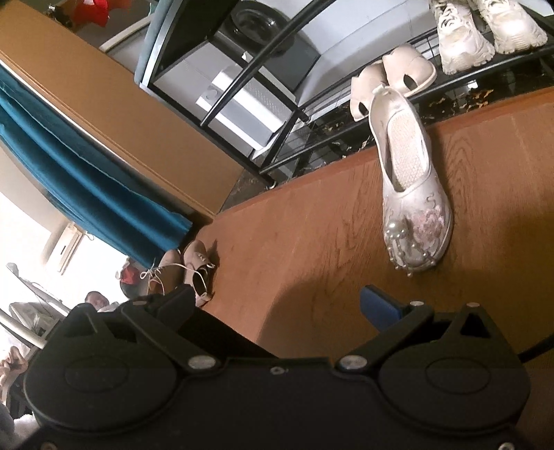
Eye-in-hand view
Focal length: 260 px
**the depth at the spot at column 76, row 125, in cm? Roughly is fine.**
roughly 71cm

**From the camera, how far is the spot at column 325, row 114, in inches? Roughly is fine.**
roughly 28in

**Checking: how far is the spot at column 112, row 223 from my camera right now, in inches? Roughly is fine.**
roughly 36in

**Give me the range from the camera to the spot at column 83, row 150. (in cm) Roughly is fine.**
roughly 76cm

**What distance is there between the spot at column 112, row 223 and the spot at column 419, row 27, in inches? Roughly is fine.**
roughly 55in

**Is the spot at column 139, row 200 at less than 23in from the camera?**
no

